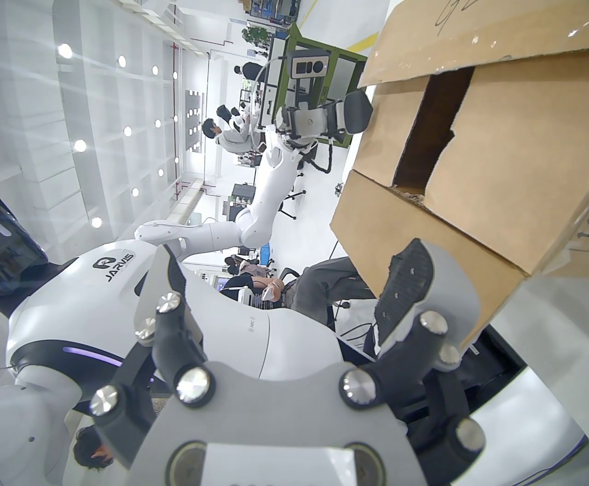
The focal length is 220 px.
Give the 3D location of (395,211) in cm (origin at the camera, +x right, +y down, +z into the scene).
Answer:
(12.9, -2.6, 26.2)

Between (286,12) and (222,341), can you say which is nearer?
(222,341)

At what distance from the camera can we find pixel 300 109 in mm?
354

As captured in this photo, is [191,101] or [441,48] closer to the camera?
[441,48]

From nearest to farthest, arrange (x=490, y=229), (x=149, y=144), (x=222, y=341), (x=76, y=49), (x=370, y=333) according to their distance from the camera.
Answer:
(x=490, y=229), (x=222, y=341), (x=370, y=333), (x=76, y=49), (x=149, y=144)

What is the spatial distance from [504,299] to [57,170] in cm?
518.6

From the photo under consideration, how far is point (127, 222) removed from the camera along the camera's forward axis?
199.60 inches

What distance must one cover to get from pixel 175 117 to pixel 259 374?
752.1cm

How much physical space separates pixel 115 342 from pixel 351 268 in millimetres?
905

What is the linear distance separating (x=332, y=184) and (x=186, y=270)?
7.489ft

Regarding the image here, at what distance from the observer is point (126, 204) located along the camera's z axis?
16.279 ft

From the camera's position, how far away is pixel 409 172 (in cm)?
27.9

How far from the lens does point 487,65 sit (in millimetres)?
155

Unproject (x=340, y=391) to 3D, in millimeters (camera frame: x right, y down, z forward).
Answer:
(13, 41, 55)

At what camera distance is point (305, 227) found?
3206 millimetres

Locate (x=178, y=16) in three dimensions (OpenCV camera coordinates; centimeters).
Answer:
(-273.0, -535.1, 493.4)

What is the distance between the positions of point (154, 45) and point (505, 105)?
23.724 feet

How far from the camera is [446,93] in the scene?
0.238 metres

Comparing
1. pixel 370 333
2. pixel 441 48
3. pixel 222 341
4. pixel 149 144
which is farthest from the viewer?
pixel 149 144

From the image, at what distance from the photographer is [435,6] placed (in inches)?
8.06

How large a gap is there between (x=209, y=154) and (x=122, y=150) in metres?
2.191

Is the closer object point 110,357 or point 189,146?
point 110,357

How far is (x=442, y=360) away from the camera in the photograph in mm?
70
